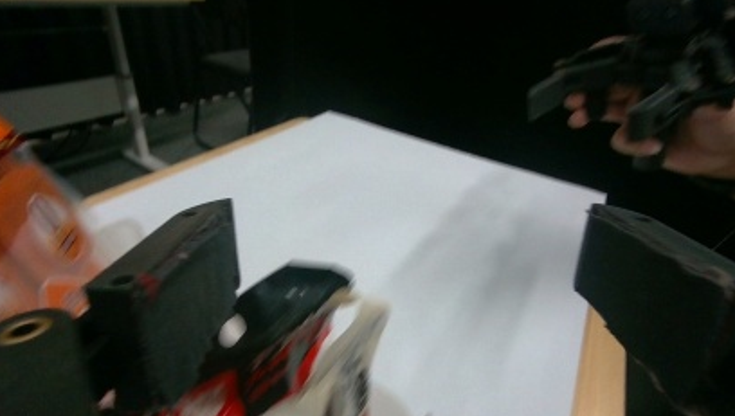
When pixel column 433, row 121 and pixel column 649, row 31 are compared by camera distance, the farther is pixel column 433, row 121.
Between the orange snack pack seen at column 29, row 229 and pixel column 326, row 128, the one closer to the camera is the orange snack pack seen at column 29, row 229.
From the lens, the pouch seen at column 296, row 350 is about 15.9 centimeters away.
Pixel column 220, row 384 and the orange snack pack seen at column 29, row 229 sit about 13.3 centimeters from each other.
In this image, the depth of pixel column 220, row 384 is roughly 12.6 centimeters.
